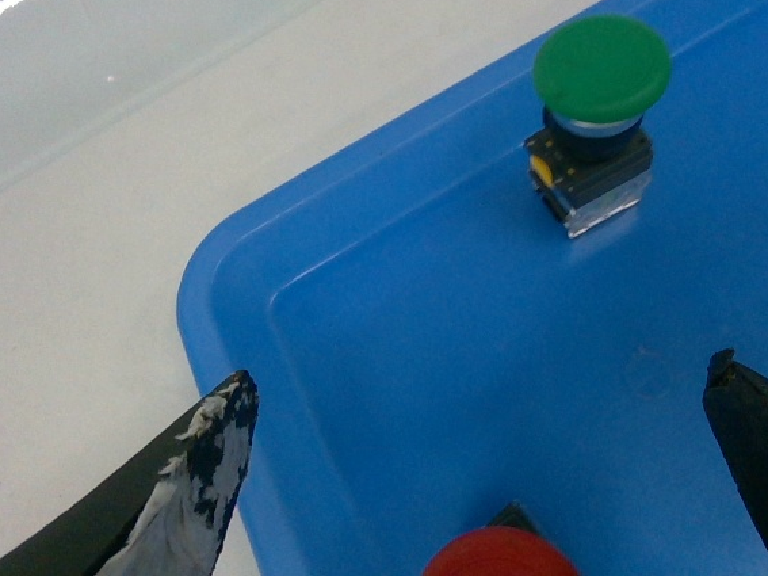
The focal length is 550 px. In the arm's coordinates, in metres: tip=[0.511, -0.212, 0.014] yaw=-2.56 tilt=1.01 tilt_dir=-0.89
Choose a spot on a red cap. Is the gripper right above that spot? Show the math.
Red cap: pixel (500, 553)
Going straight down, the gripper lands at: (516, 459)
Error right in the image ≈ -0.001 m
Error up in the image ≈ -0.027 m
Image right, in the arm's axes = (cos(yaw), sin(yaw)) = (cos(-2.56), sin(-2.56)) = (-0.836, -0.549)
Image up, in the arm's axes = (-sin(yaw), cos(yaw)) = (0.549, -0.836)
Move = error right × image right + error up × image up = -0.001 × (-0.836, -0.549) + (-0.027) × (0.549, -0.836) = (-0.014, 0.023) m
Target = tip + move = (0.511, -0.212) + (-0.014, 0.023) = (0.497, -0.189) m
Distance to move = √((-0.014)² + 0.023²) = 0.027 m
Lined up (within 0.02 m)? 0.027 ≥ 0.02, so no
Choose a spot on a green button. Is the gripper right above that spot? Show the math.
Green button: pixel (602, 68)
Going straight down, the gripper lands at: (516, 459)
Error right in the image ≈ 0.036 m
Error up in the image ≈ 0.093 m
Image right, in the arm's axes = (cos(yaw), sin(yaw)) = (cos(-2.56), sin(-2.56)) = (-0.836, -0.549)
Image up, in the arm's axes = (-sin(yaw), cos(yaw)) = (0.549, -0.836)
Move = error right × image right + error up × image up = 0.036 × (-0.836, -0.549) + 0.093 × (0.549, -0.836) = (0.021, -0.098) m
Target = tip + move = (0.511, -0.212) + (0.021, -0.098) = (0.532, -0.310) m
Distance to move = √(0.021² + (-0.098)²) = 0.100 m
Lined up (within 0.02 m)? 0.100 ≥ 0.02, so no
